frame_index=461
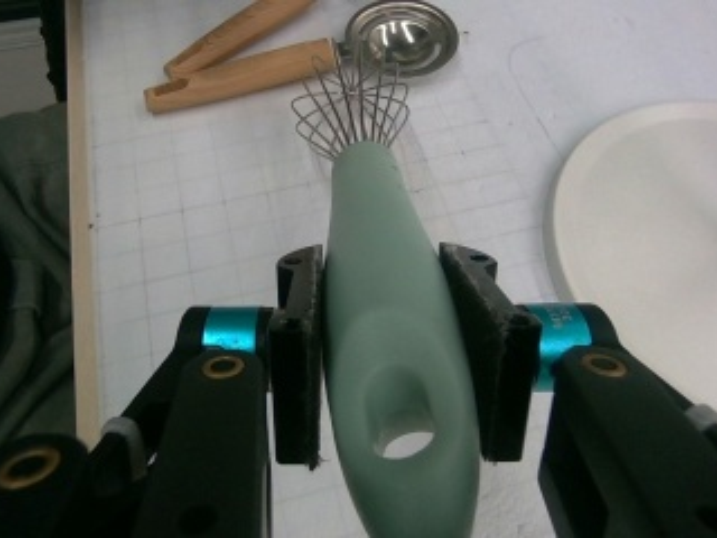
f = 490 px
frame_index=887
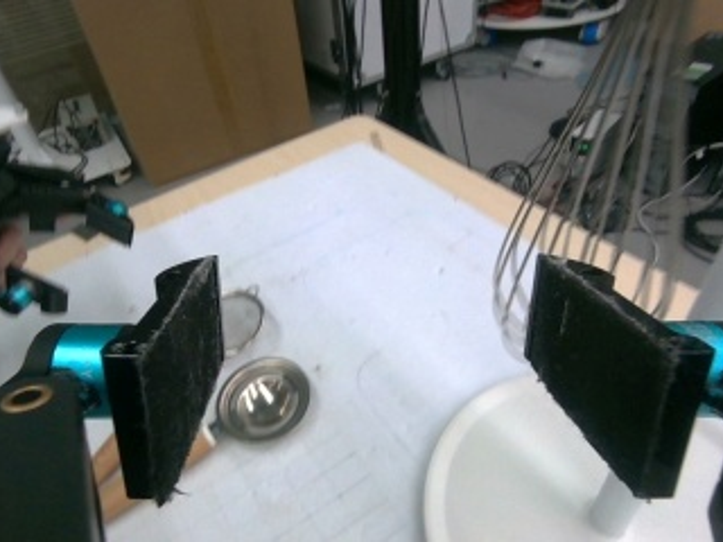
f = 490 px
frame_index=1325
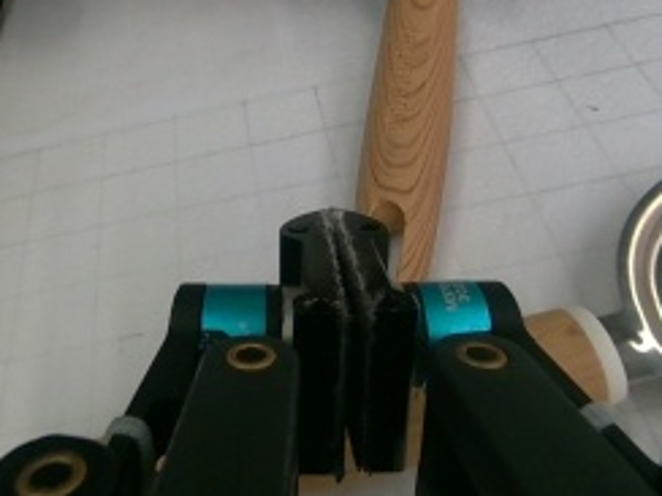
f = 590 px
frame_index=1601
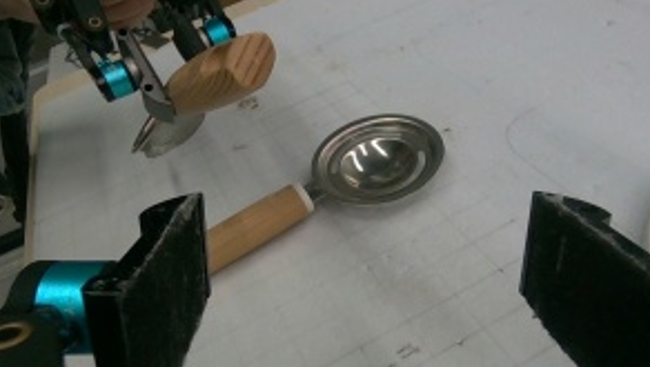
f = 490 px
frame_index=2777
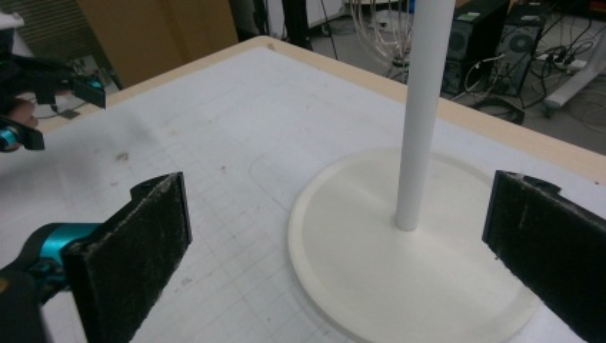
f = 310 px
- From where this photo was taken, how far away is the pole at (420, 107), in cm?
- 18.4 centimetres
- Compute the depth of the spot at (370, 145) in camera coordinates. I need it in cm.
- 36.8 centimetres
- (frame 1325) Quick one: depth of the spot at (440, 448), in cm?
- 7.0 centimetres
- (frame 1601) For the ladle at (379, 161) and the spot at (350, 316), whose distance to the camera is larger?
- the ladle at (379, 161)
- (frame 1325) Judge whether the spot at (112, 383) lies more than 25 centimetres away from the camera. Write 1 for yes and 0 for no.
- 0
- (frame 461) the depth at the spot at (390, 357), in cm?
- 7.8 centimetres
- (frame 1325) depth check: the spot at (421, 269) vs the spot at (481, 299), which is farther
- the spot at (421, 269)
